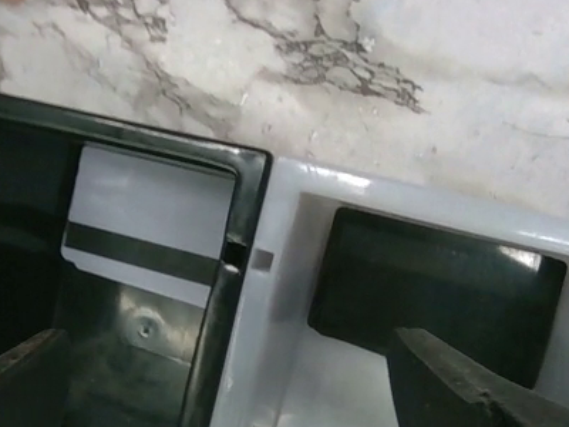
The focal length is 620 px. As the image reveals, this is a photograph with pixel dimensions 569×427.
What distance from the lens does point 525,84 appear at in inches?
10.20

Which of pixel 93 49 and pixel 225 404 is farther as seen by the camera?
pixel 93 49

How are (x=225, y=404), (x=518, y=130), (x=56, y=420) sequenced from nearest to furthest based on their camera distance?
(x=56, y=420) → (x=225, y=404) → (x=518, y=130)

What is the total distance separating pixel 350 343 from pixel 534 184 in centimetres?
10.0

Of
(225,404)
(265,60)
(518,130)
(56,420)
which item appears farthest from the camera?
(265,60)

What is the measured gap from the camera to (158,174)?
0.913ft

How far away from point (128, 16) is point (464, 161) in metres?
0.169

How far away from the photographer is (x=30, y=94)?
30.8cm

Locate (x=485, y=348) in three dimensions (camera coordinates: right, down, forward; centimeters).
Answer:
(8.2, 5.5, 25.1)

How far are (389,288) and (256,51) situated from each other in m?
0.121

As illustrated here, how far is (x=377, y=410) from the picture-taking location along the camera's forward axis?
10.48 inches

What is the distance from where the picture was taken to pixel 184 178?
0.905 ft

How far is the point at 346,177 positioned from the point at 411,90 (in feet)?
0.299

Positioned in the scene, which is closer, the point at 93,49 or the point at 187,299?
the point at 187,299

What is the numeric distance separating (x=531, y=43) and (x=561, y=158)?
0.048 metres

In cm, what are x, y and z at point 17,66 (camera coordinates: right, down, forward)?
(-13.4, -7.4, 31.0)

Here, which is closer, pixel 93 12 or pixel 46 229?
pixel 46 229

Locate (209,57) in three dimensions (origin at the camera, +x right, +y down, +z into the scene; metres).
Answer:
(-0.035, -0.071, 0.288)

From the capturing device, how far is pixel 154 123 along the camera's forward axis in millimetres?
293

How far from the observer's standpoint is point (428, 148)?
266 mm

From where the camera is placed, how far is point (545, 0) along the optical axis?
0.849 feet

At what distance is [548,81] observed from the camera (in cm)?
25.7

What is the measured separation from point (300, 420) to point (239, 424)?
0.259ft
